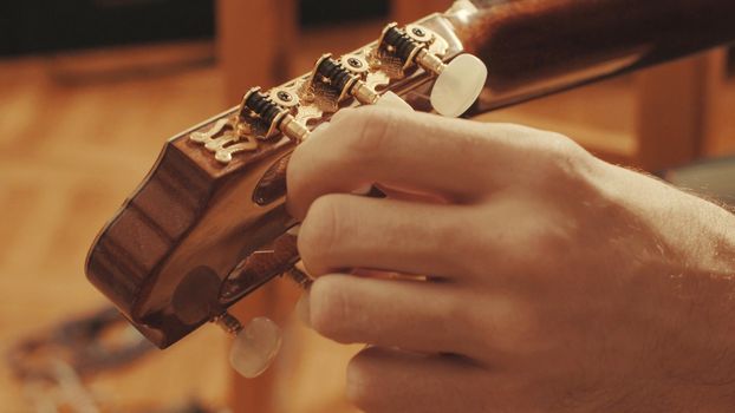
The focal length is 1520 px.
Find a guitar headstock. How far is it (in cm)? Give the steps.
Pixel: (242, 184)
Endpoints: (115, 301), (455, 11)
Span in the image = √((455 - 115)² + (301 - 11)²) = 447 px
Physical span ≈ 14.8 cm
Distance from the camera = focal length × physical span / span in the image = 1520 × 14.8 / 447 = 50.3 cm
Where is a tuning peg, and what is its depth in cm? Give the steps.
Pixel: (252, 343)
Endpoints: (228, 313), (265, 369)
Span in the image = √((265 - 228)² + (369 - 313)²) = 67 px
Physical span ≈ 2.3 cm
Distance from the camera = focal length × physical span / span in the image = 1520 × 2.3 / 67 = 52.2 cm
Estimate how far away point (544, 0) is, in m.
0.62
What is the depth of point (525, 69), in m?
0.61
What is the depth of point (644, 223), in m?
0.48
